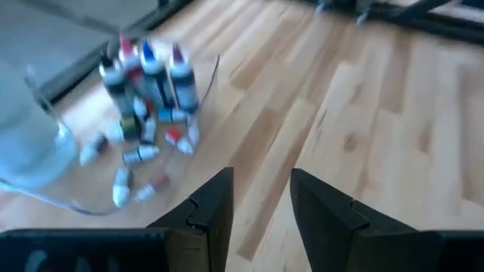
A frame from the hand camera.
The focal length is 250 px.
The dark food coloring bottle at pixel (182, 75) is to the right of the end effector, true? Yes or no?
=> No
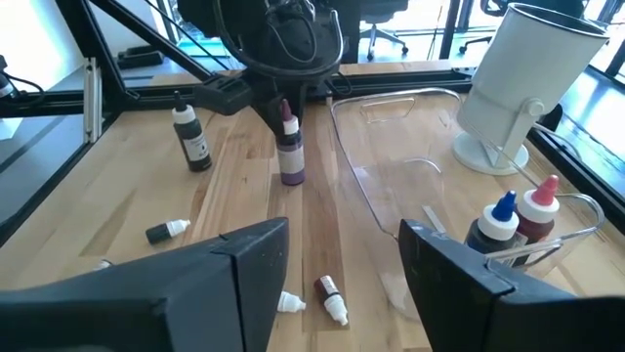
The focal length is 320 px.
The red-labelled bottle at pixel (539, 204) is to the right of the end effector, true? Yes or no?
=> Yes
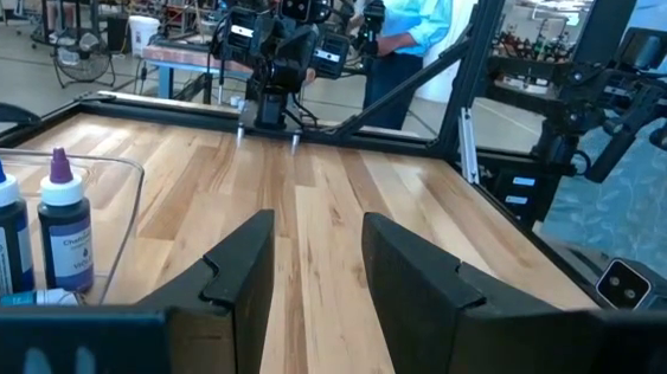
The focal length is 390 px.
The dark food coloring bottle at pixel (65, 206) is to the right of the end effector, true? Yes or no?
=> No
